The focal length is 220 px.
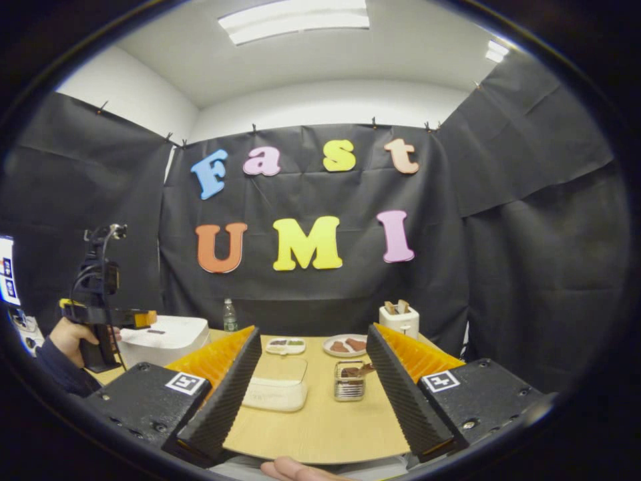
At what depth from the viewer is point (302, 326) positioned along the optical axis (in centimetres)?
99.3

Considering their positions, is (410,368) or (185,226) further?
(185,226)

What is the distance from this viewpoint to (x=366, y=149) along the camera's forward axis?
1192 mm

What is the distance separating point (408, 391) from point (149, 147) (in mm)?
1562

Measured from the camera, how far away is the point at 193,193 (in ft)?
3.68

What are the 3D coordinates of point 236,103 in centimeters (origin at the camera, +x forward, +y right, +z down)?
(171.4, -87.5, -169.0)

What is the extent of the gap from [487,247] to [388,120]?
1132 mm

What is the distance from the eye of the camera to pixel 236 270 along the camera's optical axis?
105.2 centimetres

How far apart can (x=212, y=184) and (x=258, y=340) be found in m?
1.25

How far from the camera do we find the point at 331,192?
1.14 metres

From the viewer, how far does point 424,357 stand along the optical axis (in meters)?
0.09

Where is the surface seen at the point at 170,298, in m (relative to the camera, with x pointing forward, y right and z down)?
(0.989, -0.880, 0.388)

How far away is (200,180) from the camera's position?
1130 millimetres

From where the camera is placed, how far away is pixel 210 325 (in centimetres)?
98.3

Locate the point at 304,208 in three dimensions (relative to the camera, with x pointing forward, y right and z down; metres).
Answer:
(1.130, -0.086, -0.197)

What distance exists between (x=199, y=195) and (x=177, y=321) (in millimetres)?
922

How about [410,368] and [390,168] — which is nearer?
[410,368]

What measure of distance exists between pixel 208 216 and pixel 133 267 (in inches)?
22.31

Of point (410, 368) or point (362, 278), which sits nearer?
point (410, 368)

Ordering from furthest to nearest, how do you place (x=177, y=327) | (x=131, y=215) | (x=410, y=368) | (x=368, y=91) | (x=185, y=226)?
1. (x=368, y=91)
2. (x=185, y=226)
3. (x=131, y=215)
4. (x=177, y=327)
5. (x=410, y=368)

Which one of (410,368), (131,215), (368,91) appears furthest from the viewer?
(368,91)

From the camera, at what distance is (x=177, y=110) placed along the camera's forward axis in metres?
1.44

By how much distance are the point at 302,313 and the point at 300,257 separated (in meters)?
0.32
